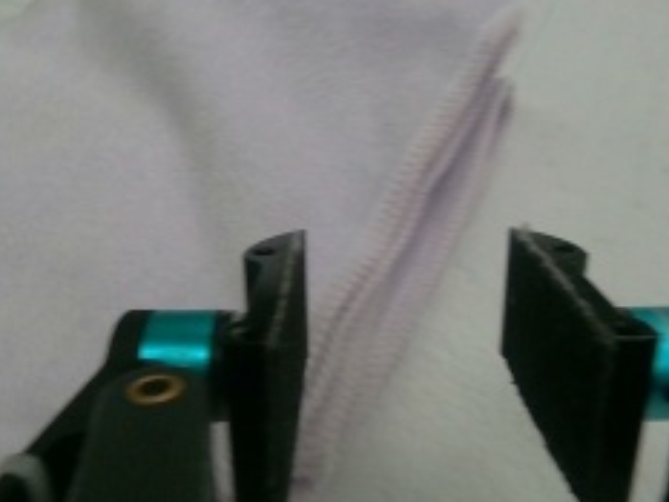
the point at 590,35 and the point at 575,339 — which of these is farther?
the point at 590,35

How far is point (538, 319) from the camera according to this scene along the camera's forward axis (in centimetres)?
8.6

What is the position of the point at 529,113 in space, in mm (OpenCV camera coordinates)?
(72, -51, 230)

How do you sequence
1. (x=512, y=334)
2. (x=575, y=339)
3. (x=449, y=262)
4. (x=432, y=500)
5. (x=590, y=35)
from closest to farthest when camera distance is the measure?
(x=575, y=339) < (x=512, y=334) < (x=432, y=500) < (x=449, y=262) < (x=590, y=35)

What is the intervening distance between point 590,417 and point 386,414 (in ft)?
0.286

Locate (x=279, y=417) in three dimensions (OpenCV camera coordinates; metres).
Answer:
(-0.006, 0.020, 0.073)

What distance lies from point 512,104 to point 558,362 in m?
0.172

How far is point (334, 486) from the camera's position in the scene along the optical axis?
14.4 centimetres

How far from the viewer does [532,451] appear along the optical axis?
0.483 ft

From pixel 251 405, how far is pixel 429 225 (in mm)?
132

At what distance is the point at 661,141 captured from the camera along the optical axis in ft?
0.713

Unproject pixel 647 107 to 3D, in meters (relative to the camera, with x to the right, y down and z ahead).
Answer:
(0.116, -0.053, 0.230)

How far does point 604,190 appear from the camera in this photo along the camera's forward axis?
0.664 feet

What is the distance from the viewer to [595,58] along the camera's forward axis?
0.251 meters

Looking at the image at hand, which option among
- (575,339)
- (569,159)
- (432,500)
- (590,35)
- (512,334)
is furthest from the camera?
(590,35)

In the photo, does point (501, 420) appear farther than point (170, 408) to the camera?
Yes

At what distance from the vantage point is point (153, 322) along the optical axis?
82mm

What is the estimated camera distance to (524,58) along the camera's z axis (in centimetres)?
25.3

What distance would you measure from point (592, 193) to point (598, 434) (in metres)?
0.147

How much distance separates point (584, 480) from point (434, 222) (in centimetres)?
12.7

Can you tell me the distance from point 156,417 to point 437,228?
0.143m

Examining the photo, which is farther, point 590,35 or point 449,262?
point 590,35

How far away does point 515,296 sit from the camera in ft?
0.313
